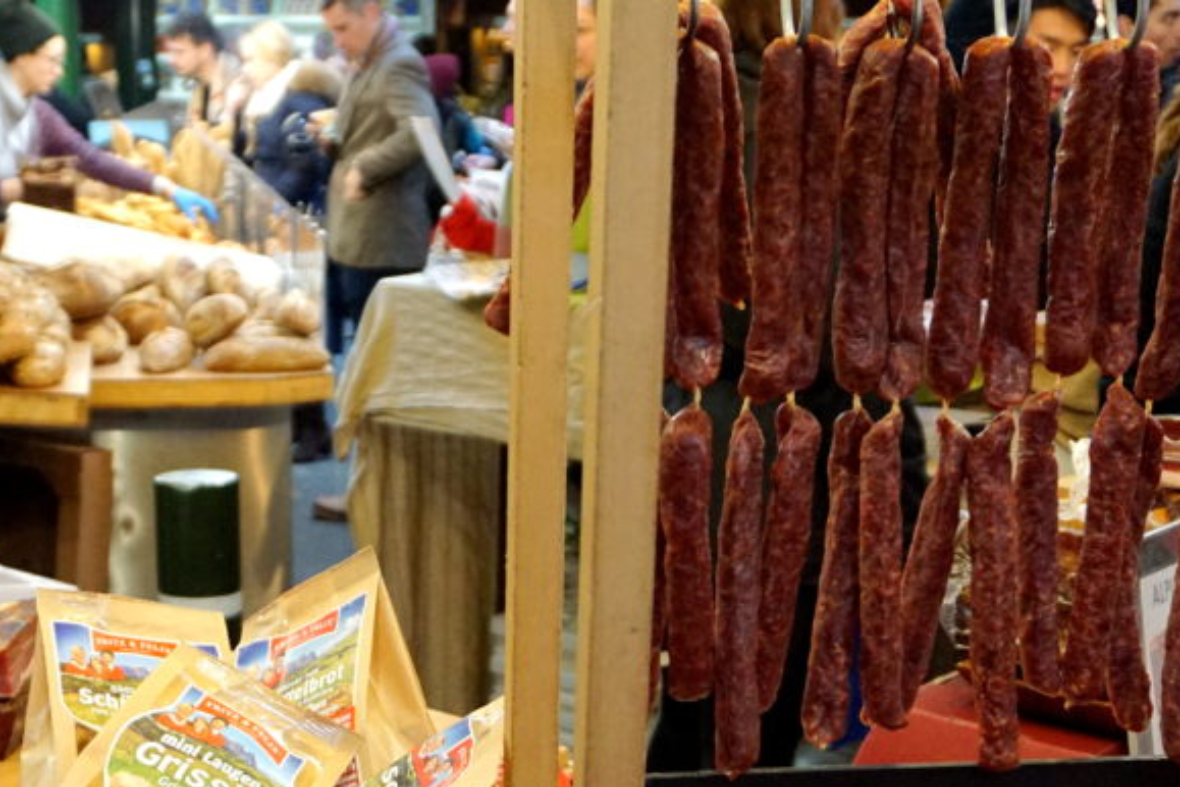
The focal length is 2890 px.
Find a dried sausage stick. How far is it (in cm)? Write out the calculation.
Pixel: (1017, 229)
Endpoints: (1005, 408), (1034, 39)
Size in pixels = sqrt((1034 - 1005)**2 + (408 - 39)**2) = 370 px
Real size ~ 23.8 cm
Depth = focal length * real size / size in pixels = 2890 * 23.8 / 370 = 185.9 cm
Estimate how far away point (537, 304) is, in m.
1.823
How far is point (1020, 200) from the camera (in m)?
1.856
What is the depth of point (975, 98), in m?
1.838
